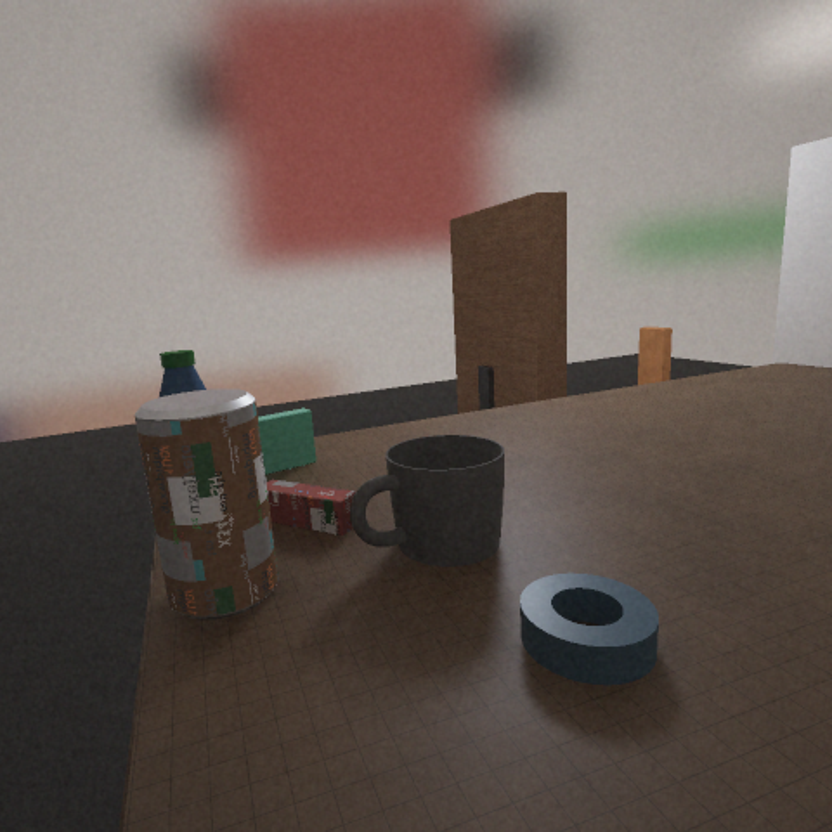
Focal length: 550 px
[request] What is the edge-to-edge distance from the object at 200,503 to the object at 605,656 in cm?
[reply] 14.3
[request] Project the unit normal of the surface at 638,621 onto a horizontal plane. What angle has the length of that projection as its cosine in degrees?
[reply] 90
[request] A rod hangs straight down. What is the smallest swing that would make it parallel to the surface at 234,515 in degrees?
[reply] 0
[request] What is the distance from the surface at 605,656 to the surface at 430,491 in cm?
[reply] 13.0
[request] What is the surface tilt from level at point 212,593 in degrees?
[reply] 90
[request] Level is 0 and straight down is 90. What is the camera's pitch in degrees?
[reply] 14
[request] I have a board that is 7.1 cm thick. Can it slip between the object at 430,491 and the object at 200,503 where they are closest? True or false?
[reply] false
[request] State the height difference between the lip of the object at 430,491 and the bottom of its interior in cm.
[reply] 6.2
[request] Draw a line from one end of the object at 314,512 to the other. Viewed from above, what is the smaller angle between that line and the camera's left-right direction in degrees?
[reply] 25
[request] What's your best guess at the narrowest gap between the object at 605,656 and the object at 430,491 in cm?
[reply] 5.8
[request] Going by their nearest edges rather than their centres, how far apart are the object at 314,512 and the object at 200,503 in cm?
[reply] 5.9
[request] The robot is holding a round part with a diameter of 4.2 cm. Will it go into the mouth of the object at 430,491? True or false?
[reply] true
